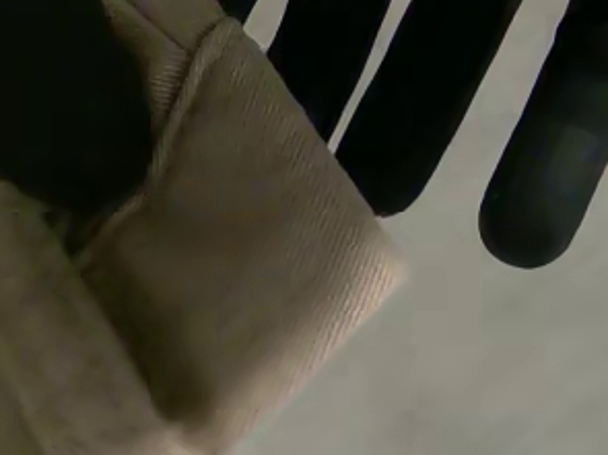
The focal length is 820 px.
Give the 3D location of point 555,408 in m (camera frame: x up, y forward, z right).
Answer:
(-0.113, 0.508, 0.156)

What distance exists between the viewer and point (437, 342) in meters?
0.52

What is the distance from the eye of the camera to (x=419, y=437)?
52.4cm

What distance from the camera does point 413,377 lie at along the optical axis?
1.723 feet

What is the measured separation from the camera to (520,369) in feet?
1.68

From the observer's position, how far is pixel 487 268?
1.706 feet

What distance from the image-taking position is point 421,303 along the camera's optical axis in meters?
0.53

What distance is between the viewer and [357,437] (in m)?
0.53

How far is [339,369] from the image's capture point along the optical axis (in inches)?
20.89

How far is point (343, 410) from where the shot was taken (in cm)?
52.9
